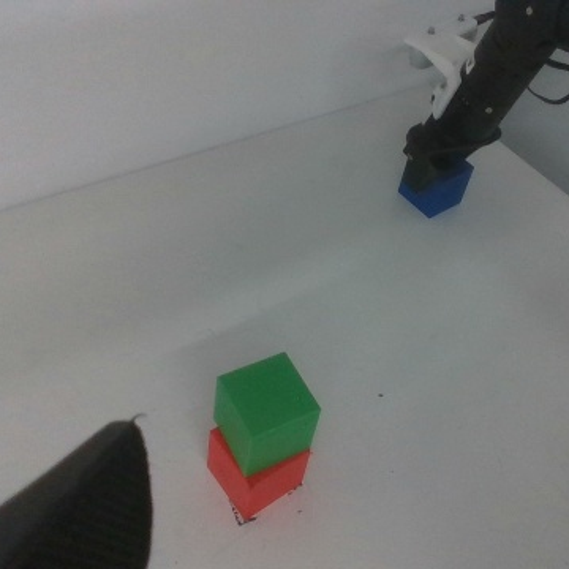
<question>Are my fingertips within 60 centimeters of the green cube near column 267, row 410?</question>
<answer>Yes</answer>
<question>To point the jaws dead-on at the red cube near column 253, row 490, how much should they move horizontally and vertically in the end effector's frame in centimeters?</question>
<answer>6.2 centimeters left, 22.4 centimeters down</answer>
